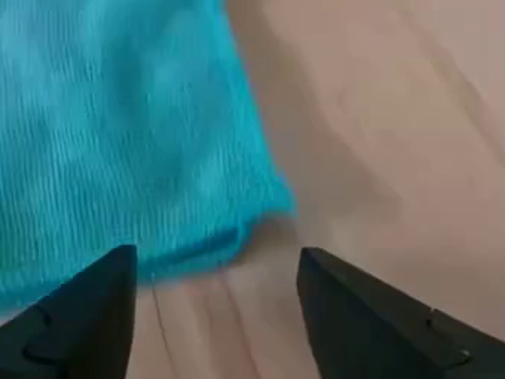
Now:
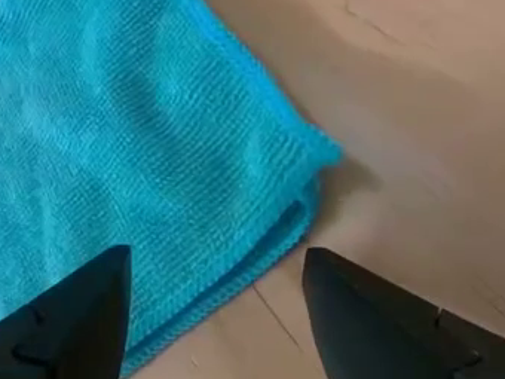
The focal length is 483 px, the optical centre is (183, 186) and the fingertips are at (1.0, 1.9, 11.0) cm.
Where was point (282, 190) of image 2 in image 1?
[227, 214]
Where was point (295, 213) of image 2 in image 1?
[228, 239]
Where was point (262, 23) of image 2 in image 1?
[267, 68]
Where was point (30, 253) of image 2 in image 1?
out of view
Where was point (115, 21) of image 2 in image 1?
out of view
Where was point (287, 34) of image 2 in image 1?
[284, 90]
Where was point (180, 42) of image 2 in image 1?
[190, 43]
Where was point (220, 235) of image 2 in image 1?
[147, 227]
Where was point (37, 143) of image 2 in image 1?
[0, 57]
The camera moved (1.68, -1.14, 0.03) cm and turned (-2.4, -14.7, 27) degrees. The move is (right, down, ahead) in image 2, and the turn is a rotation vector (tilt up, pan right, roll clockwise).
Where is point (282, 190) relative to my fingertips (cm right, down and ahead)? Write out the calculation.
Same point in image 1: (227, 214)
Lens distortion: small
Without the rotation = (227, 214) rotated by (2.4, 14.7, -27) degrees = (357, 141)
Shift in x = 357 - 282 = 75 px
Pixels from centre = 357 - 183 = 174 px
Depth = (focal length × move right - pixels from centre × move ahead) / shift = (483 × 1.68 - 174 × 0.03) / 75 = (811.44 - 5.22) / 75 = 806.22 / 75 = 10.7 cm
Right of the camera = (x - centre x) × depth / focal length = (282 - 183) × 10.7 / 483 = 2.2 cm
Down from the camera = (y - centre y) × depth / focal length = (190 - 186) × 10.7 / 483 = 0.1 cm
From the fingertips = (right, down, depth) - fingertips = (2.2, 0.1, 10.7) - (1.0, 1.9, 11.0) = (1.2, -1.8, -0.3) cm
Is that point where the fingertips would close? maybe
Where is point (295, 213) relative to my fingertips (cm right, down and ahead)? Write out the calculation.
Same point in image 1: (228, 239)
Lens distortion: small
Without the rotation = (228, 239) rotated by (2.4, 14.7, -27) degrees = (370, 164)
Shift in x = 370 - 295 = 75 px
Pixels from centre = 370 - 183 = 187 px
Depth = (focal length × move right - pixels from centre × move ahead) / shift = (483 × 1.68 - 187 × 0.03) / 75 = (811.44 - 5.61) / 75 = 805.83 / 75 = 10.7 cm
Right of the camera = (x - centre x) × depth / focal length = (295 - 183) × 10.7 / 483 = 2.5 cm
Down from the camera = (y - centre y) × depth / focal length = (213 - 186) × 10.7 / 483 = 0.6 cm
From the fingertips = (right, down, depth) - fingertips = (2.5, 0.6, 10.7) - (1.0, 1.9, 11.0) = (1.5, -1.3, -0.3) cm
Is that point where the fingertips would close? maybe
